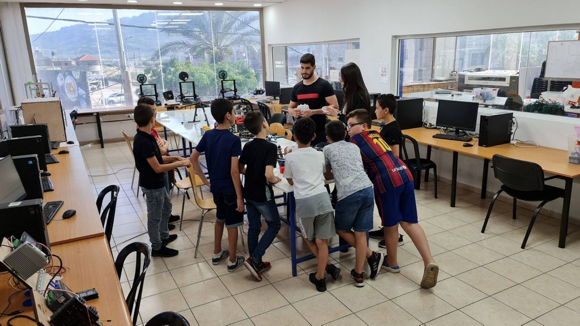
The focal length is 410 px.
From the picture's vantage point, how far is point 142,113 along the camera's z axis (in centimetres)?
327

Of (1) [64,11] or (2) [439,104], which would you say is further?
(1) [64,11]

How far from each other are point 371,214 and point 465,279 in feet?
2.93

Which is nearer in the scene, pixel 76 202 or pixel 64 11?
pixel 76 202

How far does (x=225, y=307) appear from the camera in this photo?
2.88 metres

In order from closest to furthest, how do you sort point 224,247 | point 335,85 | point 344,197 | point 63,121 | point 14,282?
point 14,282 < point 344,197 < point 224,247 < point 63,121 < point 335,85

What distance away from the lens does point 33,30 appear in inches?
316

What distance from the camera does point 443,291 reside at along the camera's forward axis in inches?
118

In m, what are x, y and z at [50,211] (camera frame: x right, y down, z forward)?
(-1.64, 0.33, 2.83)

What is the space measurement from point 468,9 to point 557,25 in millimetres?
1038

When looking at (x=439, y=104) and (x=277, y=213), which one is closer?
(x=277, y=213)

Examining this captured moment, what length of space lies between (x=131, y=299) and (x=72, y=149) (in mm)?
3346

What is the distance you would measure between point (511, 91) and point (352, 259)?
2839 millimetres

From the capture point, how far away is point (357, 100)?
155 inches

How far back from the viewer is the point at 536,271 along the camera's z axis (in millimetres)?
3227

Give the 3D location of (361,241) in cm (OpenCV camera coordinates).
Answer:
(52, 57, 303)

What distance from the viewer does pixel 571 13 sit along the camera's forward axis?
3.88 m

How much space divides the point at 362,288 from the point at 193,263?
56.6 inches

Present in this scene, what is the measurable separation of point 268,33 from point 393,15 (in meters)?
4.34

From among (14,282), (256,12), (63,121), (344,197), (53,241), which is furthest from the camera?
(256,12)

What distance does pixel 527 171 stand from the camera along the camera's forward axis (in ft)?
11.6

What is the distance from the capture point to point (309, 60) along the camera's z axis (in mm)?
4105

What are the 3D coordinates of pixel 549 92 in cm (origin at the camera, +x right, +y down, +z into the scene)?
(272, -74, 434)
